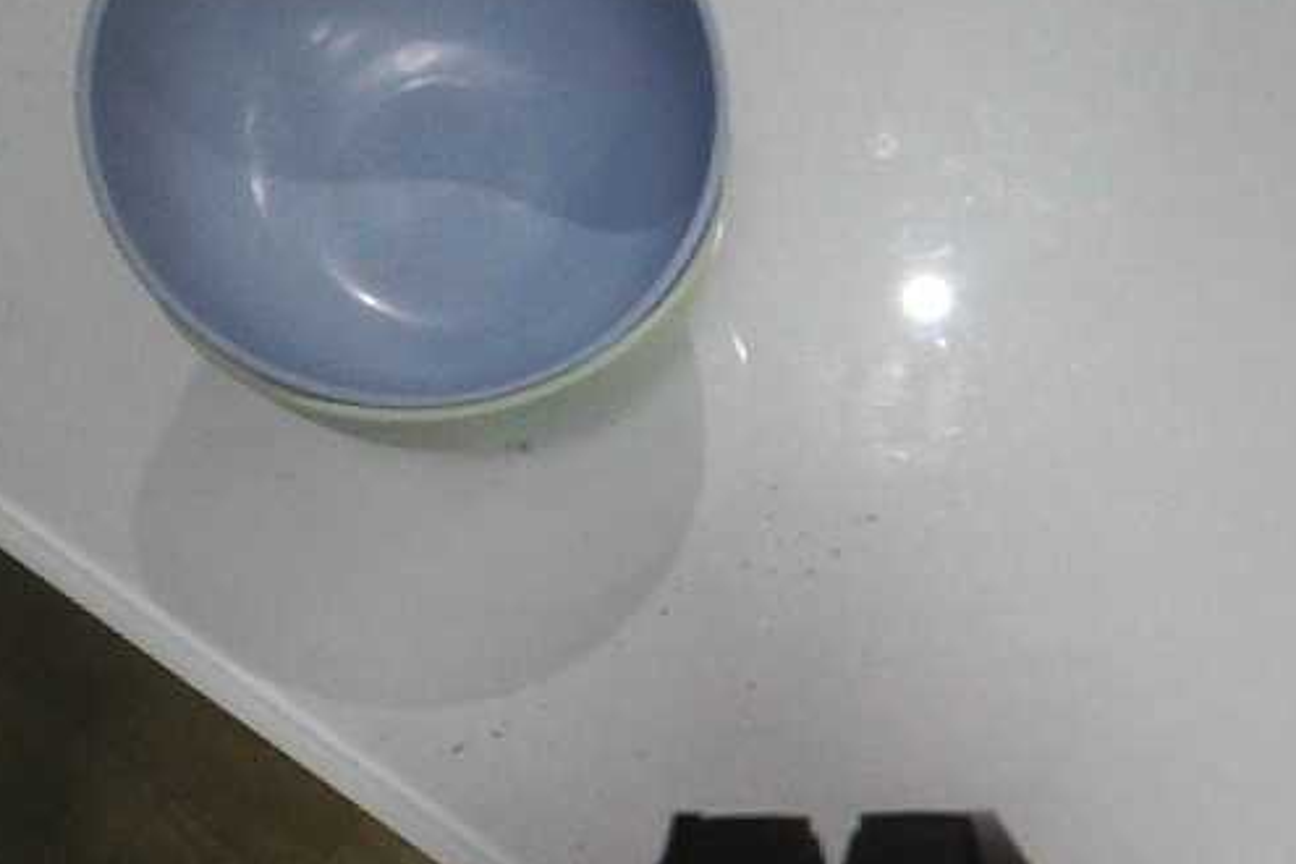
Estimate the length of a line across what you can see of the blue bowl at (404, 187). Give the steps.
True size: about 13.0 cm
Edges: (92, 188), (718, 188)
Apparent size = 718 - 92 = 626 px
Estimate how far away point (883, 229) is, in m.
0.359
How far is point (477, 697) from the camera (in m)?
0.309
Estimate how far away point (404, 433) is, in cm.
29.5
